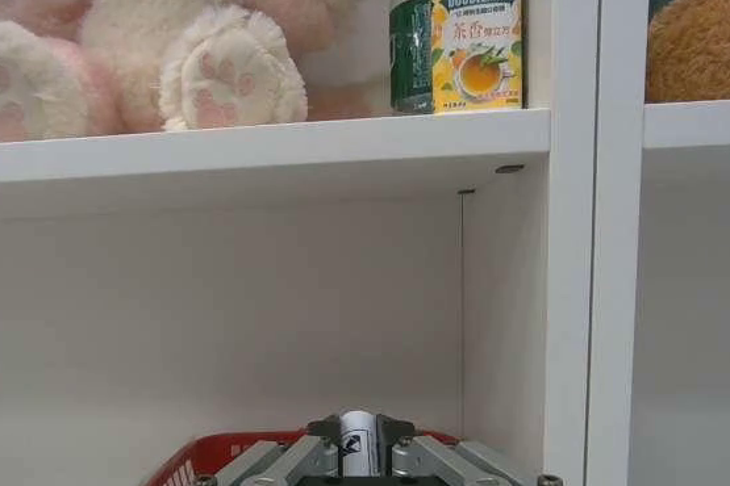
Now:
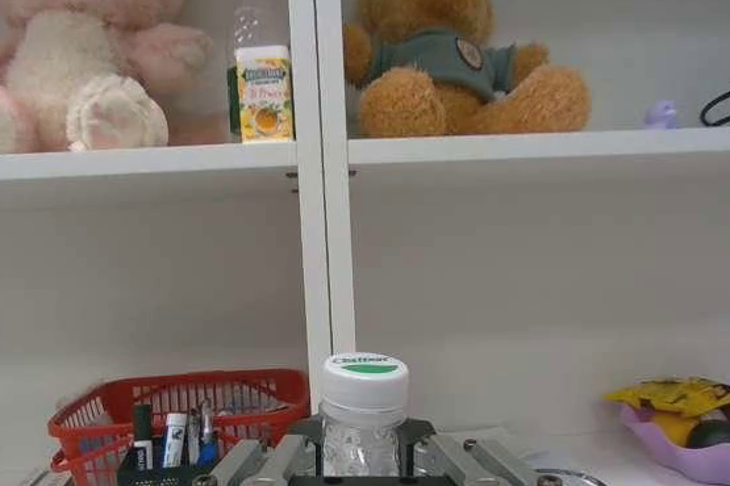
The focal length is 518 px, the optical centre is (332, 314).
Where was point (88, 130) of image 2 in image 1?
[192, 98]
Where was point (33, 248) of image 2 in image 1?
[114, 264]
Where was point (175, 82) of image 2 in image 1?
[313, 31]
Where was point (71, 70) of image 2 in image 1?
[168, 16]
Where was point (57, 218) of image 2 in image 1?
[143, 226]
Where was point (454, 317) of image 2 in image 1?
[673, 370]
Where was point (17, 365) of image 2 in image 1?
[93, 408]
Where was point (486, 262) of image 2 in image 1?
[728, 294]
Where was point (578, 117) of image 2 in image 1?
out of view
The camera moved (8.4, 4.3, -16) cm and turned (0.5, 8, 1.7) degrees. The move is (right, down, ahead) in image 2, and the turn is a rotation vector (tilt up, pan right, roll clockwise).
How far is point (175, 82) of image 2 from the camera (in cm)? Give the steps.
Same point in image 1: (313, 31)
Lens distortion: small
With the camera's turn undone = (313, 31) rotated by (-0.5, -8, -1.7) degrees = (232, 34)
Shift in x = 232 - 175 = 57 px
Pixels from centre = 232 - 332 = -100 px
Depth = (focal length × move right - pixels from centre × move ahead) / shift = (518 × 8.4 - (-100) × (-16)) / 57 = (4351.2 - 1600) / 57 = 2751.2 / 57 = 48.3 cm
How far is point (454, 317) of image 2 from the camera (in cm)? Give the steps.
Same point in image 1: (673, 370)
Lens distortion: small
With the camera's turn undone = (673, 370) rotated by (-0.5, -8, -1.7) degrees = (579, 362)
Shift in x = 579 - 454 = 125 px
Pixels from centre = 579 - 332 = 247 px
Depth = (focal length × move right - pixels from centre × move ahead) / shift = (518 × 8.4 - 247 × (-16)) / 125 = (4351.2 - (-3952)) / 125 = 8303.2 / 125 = 66.4 cm
